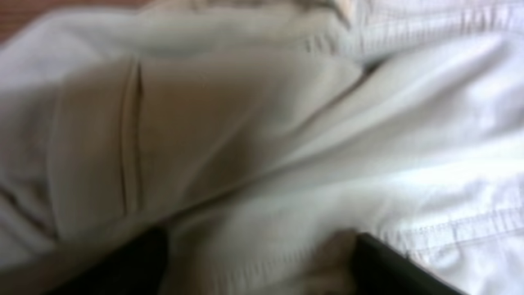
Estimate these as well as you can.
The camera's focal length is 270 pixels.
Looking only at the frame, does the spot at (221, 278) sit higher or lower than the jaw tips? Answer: Lower
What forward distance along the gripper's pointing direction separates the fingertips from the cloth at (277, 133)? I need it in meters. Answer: 0.030 meters
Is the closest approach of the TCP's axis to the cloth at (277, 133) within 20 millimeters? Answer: No
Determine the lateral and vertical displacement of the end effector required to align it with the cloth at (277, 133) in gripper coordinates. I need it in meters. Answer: Right by 0.007 meters and up by 0.030 meters
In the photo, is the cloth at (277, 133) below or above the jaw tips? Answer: Above
